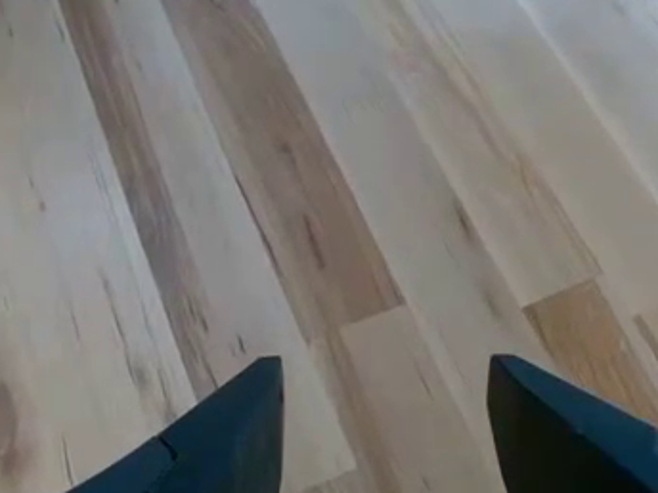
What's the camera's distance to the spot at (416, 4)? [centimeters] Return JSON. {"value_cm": 31.9}
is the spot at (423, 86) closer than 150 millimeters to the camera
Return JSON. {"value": false}
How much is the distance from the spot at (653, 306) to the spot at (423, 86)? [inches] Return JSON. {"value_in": 5.6}
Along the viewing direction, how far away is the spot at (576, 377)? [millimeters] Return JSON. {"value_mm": 239}
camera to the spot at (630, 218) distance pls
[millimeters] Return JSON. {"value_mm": 276}
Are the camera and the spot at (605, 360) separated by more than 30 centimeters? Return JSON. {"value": false}
